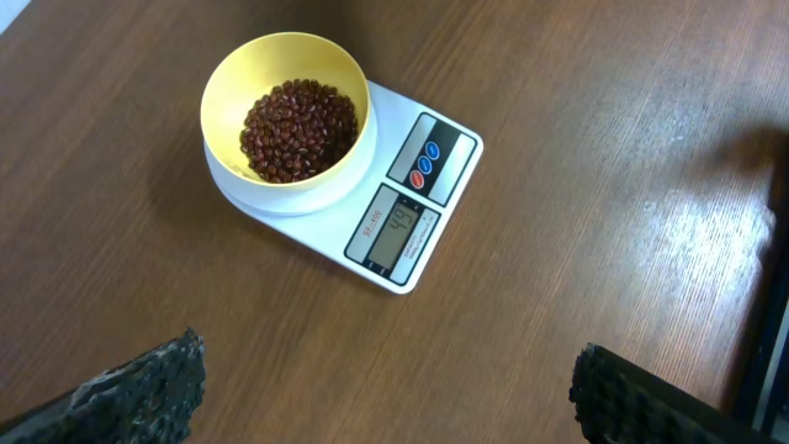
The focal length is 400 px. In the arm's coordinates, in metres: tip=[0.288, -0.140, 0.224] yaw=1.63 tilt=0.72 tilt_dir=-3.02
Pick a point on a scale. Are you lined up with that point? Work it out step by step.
Scale: at (392, 195)
Where the gripper would land, going straight down: (409, 340)
Offset right in the picture: about -0.013 m
Offset up in the picture: about 0.115 m
Picture right, in the arm's axes = (cos(yaw), sin(yaw)) = (cos(1.63), sin(1.63)) = (-0.059, 0.998)
Picture up, in the arm's axes = (-sin(yaw), cos(yaw)) = (-0.998, -0.059)
Move = offset right * picture right + offset up * picture up = -0.013 * (-0.059, 0.998) + 0.115 * (-0.998, -0.059) = (-0.114, -0.020) m
New position = tip + move = (0.288, -0.140) + (-0.114, -0.020) = (0.174, -0.160) m
Length of the move = sqrt((-0.114)^2 + (-0.020)^2) = 0.116 m
Lined up (within 0.02 m)? 0.116 >= 0.02, so no
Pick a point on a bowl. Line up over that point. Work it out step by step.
Bowl: at (286, 56)
Where the gripper would land, going straight down: (409, 340)
Offset right in the picture: about -0.094 m
Offset up in the picture: about 0.212 m
Picture right, in the arm's axes = (cos(yaw), sin(yaw)) = (cos(1.63), sin(1.63)) = (-0.059, 0.998)
Picture up, in the arm's axes = (-sin(yaw), cos(yaw)) = (-0.998, -0.059)
Move = offset right * picture right + offset up * picture up = -0.094 * (-0.059, 0.998) + 0.212 * (-0.998, -0.059) = (-0.206, -0.106) m
New position = tip + move = (0.288, -0.140) + (-0.206, -0.106) = (0.082, -0.246) m
Length of the move = sqrt((-0.206)^2 + (-0.106)^2) = 0.232 m
Lined up before the move (within 0.02 m)? 0.232 >= 0.02, so no
